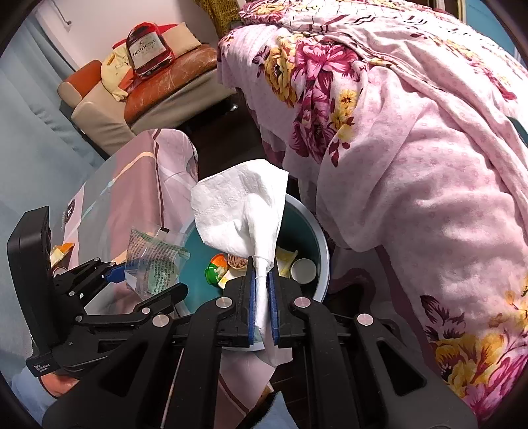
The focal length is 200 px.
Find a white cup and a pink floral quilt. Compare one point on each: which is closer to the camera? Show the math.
White cup: at (303, 270), depth ≈ 31.8 cm
Pink floral quilt: at (412, 165), depth ≈ 13.1 cm
Depths: 13.1 < 31.8
Closer to the camera: pink floral quilt
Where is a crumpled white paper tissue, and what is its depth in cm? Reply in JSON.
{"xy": [241, 214], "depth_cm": 13.2}
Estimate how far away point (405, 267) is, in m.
0.16
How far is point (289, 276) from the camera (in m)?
0.34
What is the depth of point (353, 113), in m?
0.16
